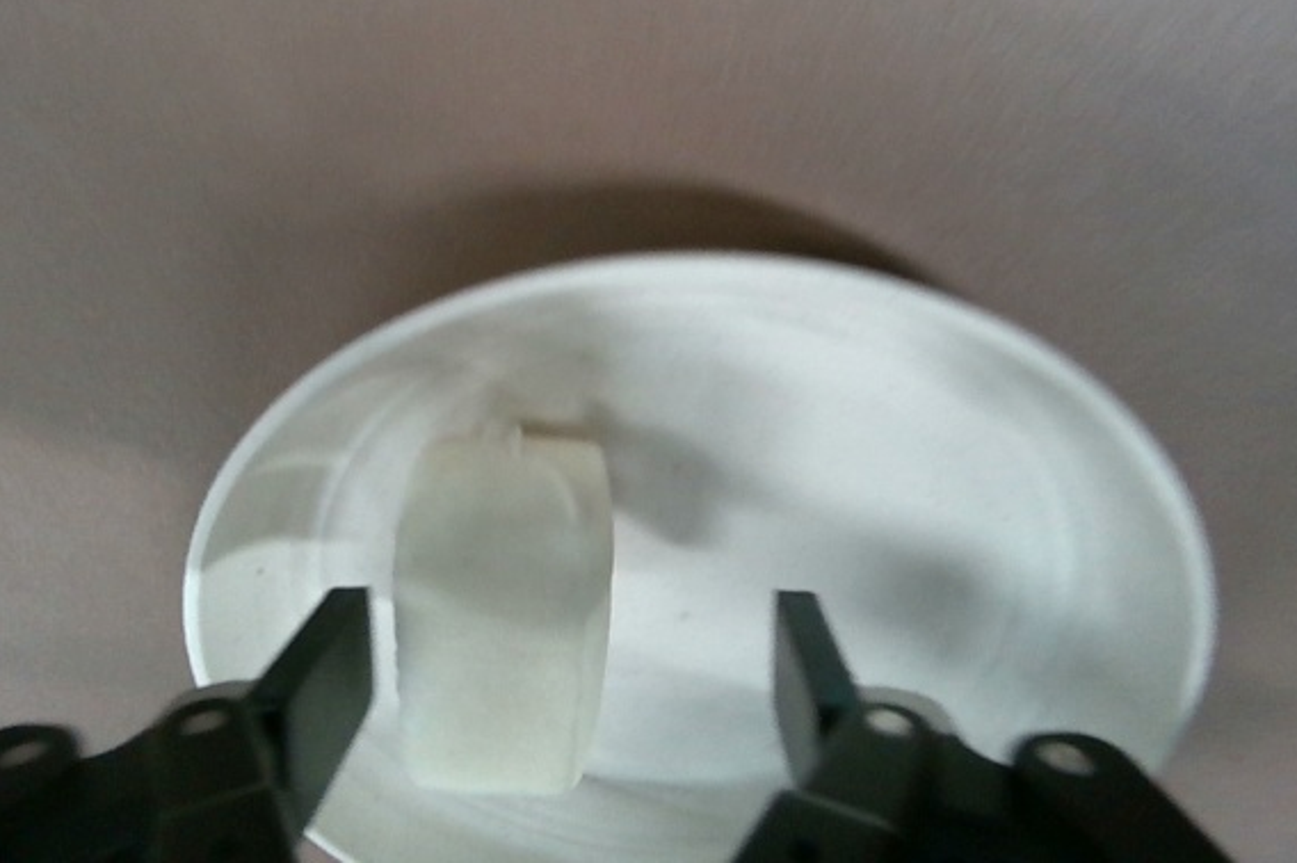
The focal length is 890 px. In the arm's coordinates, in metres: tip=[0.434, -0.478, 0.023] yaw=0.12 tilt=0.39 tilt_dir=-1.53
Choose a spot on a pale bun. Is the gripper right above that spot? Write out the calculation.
Pale bun: pixel (501, 601)
Spot straight below the gripper: (570, 659)
Offset right in the picture ≈ -0.010 m
Offset up in the picture ≈ 0.022 m
Picture right, in the arm's axes = (cos(yaw), sin(yaw)) = (cos(0.12), sin(0.12)) = (0.993, 0.120)
Picture up, in the arm's axes = (-sin(yaw), cos(yaw)) = (-0.120, 0.993)
Move = offset right * picture right + offset up * picture up = -0.010 * (0.993, 0.120) + 0.022 * (-0.120, 0.993) = (-0.013, 0.021) m
Goal = tip + move = (0.434, -0.478) + (-0.013, 0.021) = (0.421, -0.457) m
Distance to move = sqrt((-0.013)^2 + 0.021^2) = 0.025 m
Lined up (within 0.02 m)? 0.025 >= 0.02, so no
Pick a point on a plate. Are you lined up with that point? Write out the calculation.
Plate: pixel (916, 476)
Spot straight below the gripper: (570, 659)
Offset right in the picture ≈ 0.066 m
Offset up in the picture ≈ 0.024 m
Picture right, in the arm's axes = (cos(yaw), sin(yaw)) = (cos(0.12), sin(0.12)) = (0.993, 0.120)
Picture up, in the arm's axes = (-sin(yaw), cos(yaw)) = (-0.120, 0.993)
Move = offset right * picture right + offset up * picture up = 0.066 * (0.993, 0.120) + 0.024 * (-0.120, 0.993) = (0.063, 0.032) m
Goal = tip + move = (0.434, -0.478) + (0.063, 0.032) = (0.497, -0.446) m
Distance to move = sqrt(0.063^2 + 0.032^2) = 0.071 m
Lined up (within 0.02 m)? 0.071 >= 0.02, so no
